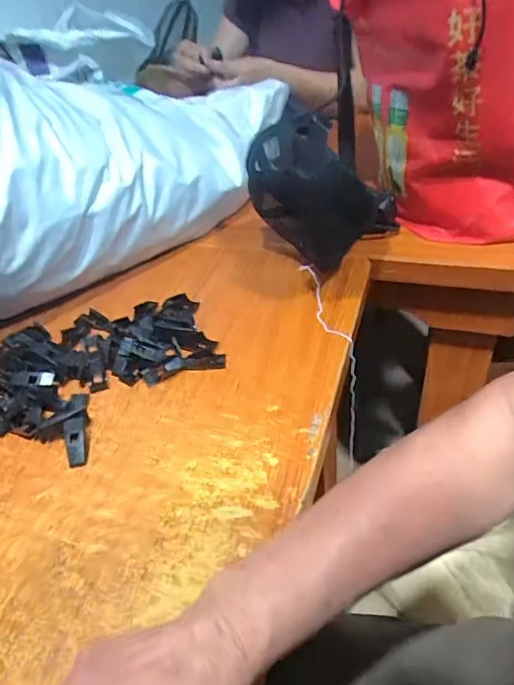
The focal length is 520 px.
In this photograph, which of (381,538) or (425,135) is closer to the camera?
(381,538)

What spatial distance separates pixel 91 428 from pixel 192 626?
23.8 centimetres

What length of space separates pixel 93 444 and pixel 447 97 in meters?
0.49

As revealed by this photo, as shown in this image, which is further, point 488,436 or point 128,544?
point 128,544

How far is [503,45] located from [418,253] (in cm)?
23.6

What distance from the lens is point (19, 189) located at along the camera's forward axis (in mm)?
497

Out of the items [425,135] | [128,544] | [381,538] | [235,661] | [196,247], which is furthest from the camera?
[196,247]

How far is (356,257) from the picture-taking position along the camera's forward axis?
630 mm

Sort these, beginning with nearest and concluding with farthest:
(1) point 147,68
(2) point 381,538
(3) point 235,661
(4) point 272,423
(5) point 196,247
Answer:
(3) point 235,661
(2) point 381,538
(4) point 272,423
(5) point 196,247
(1) point 147,68

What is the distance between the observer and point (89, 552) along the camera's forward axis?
37.7cm

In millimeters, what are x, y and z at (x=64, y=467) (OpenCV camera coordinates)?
(-162, 105, 435)

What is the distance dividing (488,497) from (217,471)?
20.3 centimetres

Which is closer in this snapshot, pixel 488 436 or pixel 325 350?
pixel 488 436

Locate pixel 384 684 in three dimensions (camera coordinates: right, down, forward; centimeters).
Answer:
(10.1, 27.2, 41.2)

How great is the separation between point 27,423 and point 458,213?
522 millimetres

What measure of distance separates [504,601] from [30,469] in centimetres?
62.3

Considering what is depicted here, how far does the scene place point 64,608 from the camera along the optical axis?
350 millimetres

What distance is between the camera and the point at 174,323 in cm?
53.3

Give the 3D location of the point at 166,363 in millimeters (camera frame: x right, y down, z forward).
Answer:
(-88, 21, 505)

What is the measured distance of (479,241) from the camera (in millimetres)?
615

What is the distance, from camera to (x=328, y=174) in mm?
454

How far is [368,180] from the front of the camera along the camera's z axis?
846 mm

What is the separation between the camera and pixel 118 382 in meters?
0.51
